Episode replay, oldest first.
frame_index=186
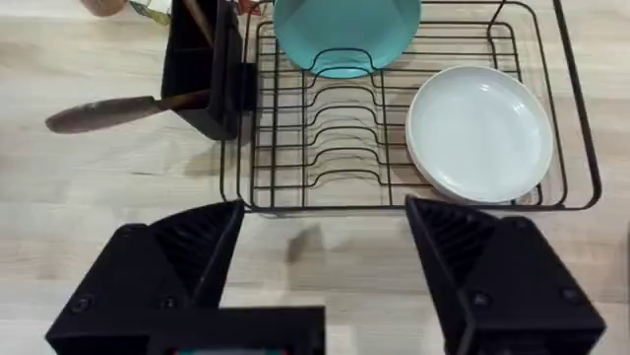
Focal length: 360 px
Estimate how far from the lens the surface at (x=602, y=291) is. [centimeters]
44cm

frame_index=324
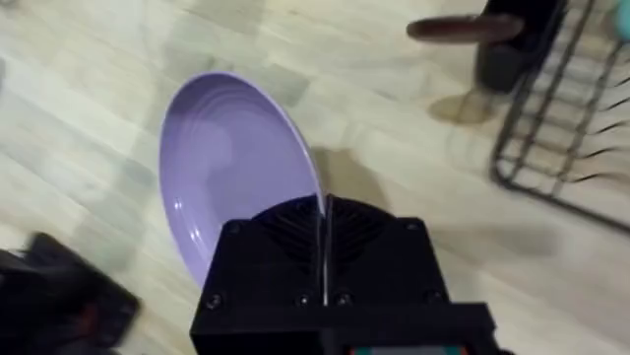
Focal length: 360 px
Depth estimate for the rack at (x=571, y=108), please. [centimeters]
40cm

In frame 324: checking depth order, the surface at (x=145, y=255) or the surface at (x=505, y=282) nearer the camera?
The surface at (x=505, y=282)

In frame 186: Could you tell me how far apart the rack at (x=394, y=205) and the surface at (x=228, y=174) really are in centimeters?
22cm

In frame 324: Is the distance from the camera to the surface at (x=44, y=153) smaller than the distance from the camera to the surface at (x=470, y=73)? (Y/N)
N

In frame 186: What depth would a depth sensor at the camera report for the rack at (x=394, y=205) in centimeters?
45cm

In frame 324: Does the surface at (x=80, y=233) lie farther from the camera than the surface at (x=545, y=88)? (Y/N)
Y

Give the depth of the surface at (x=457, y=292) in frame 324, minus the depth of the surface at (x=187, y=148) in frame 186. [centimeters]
-8cm

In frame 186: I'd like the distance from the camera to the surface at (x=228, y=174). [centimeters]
47cm

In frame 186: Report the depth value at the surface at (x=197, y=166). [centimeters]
48cm

